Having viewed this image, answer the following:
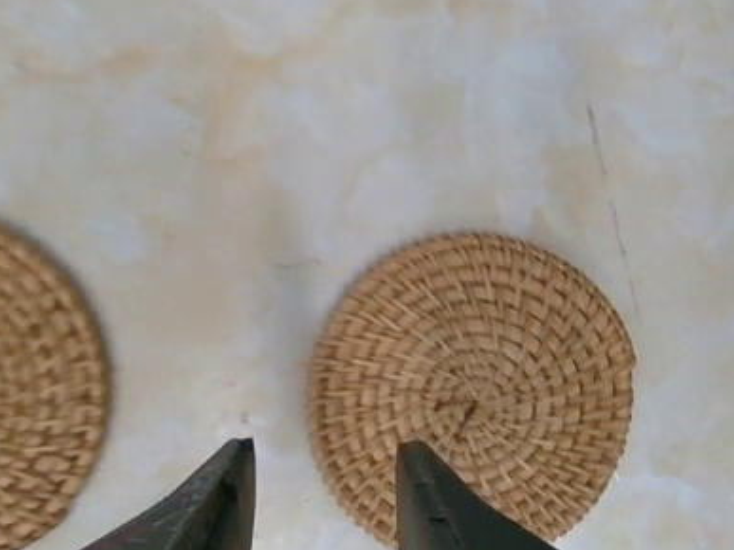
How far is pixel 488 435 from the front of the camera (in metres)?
0.22

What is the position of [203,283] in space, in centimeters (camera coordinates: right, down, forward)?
(-4.9, 0.3, 22.1)

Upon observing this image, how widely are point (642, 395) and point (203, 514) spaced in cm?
16.8

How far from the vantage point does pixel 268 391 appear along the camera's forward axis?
22.2cm

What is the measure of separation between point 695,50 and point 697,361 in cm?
9.3

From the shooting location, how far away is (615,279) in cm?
22.7

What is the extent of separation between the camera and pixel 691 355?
0.747 ft

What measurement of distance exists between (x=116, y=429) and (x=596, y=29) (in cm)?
18.6

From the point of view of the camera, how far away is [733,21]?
22.9 centimetres

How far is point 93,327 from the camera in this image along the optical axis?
0.713 feet

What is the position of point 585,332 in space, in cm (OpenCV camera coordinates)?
(6.5, 1.8, 22.4)

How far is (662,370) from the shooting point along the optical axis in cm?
22.7

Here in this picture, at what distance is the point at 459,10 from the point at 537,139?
0.04 m

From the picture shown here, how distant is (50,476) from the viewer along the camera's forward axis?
214mm

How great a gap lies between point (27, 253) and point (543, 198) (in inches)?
6.03

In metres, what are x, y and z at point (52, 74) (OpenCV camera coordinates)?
(-0.092, -0.058, 0.220)

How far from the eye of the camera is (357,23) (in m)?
0.22

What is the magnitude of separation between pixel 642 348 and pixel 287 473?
0.11 m
